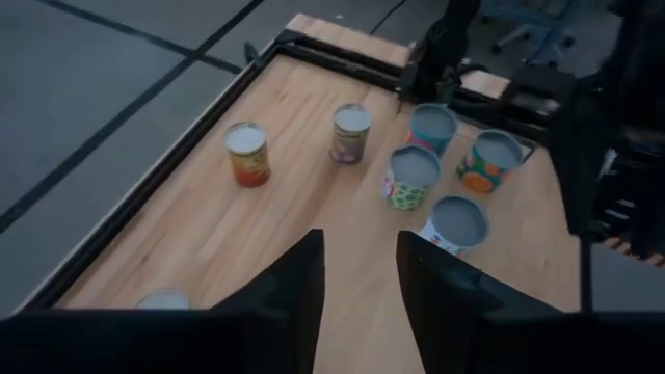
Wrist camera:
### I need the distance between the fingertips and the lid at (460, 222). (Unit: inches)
11.7

